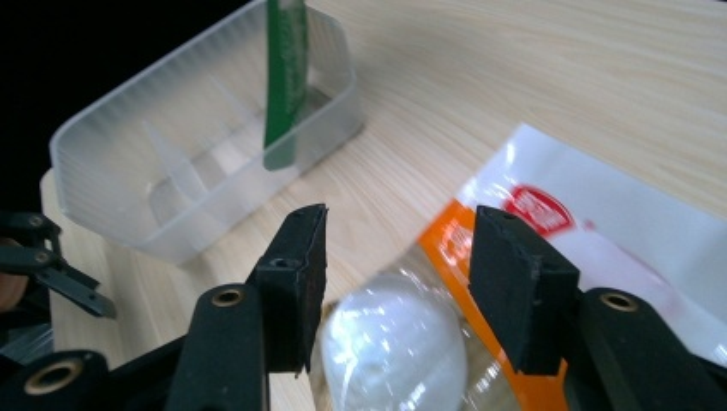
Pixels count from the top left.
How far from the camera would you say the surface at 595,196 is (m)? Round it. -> Roughly 0.17 m
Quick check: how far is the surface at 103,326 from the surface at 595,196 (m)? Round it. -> Roughly 0.36 m
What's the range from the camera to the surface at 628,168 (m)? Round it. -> Roughly 0.24 m
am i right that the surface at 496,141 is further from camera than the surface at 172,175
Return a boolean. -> False
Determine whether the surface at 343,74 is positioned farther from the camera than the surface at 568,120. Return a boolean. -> True
